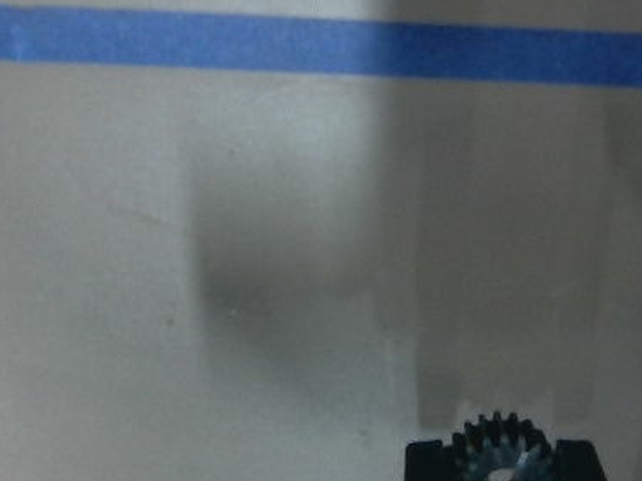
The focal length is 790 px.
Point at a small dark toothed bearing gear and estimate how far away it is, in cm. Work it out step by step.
Location: (504, 459)
Endpoints: (456, 480), (555, 474)
Span in the image = sqrt((555 - 456)^2 + (480 - 474)^2) = 99 px
True span ≈ 1.8 cm
Depth = focal length * true span / span in the image = 790 * 1.8 / 99 = 14.4 cm
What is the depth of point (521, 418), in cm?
16.5
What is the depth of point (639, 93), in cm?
14.5
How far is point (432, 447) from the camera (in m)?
0.153
